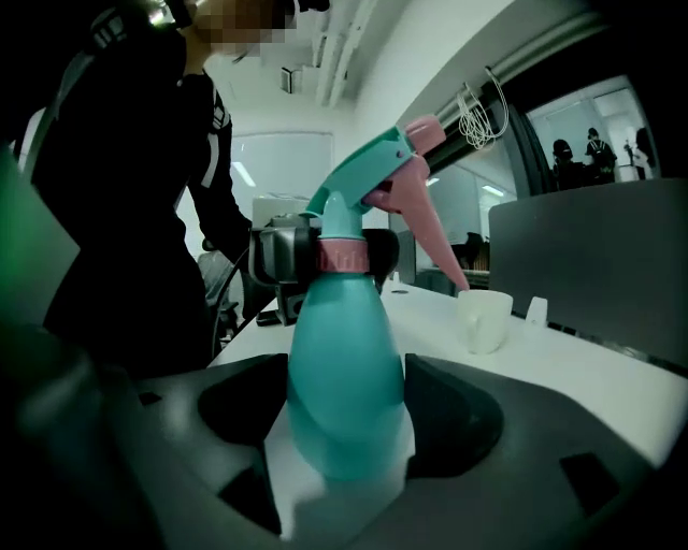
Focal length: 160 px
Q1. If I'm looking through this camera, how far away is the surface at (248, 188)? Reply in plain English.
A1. The surface at (248, 188) sits 142 centimeters from the camera.

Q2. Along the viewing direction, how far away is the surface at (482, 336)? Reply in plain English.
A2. The surface at (482, 336) has a depth from the camera of 17 centimeters.

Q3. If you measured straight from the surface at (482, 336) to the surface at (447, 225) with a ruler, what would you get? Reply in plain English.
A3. From the surface at (482, 336) to the surface at (447, 225) it is 158 centimeters.

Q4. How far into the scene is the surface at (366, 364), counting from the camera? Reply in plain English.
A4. Relative to the camera, the surface at (366, 364) sits at a depth of 6 centimeters.

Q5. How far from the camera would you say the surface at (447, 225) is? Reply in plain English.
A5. The scene depth at the surface at (447, 225) is 139 centimeters.

